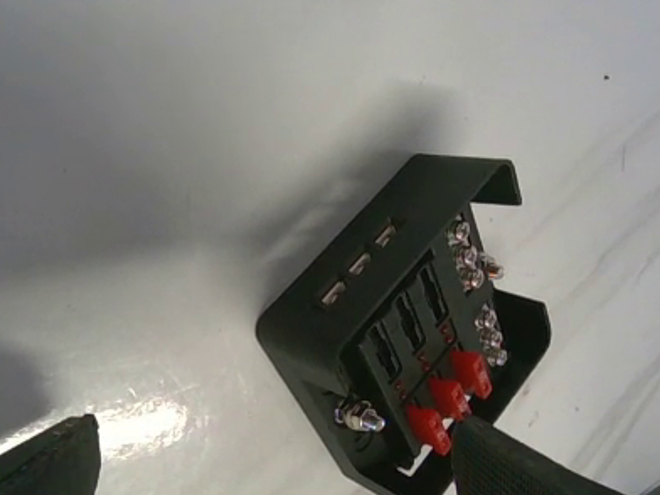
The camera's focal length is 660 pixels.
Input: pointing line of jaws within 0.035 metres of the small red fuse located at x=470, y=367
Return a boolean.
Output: false
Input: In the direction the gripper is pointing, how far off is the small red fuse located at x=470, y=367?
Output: about 0.047 metres
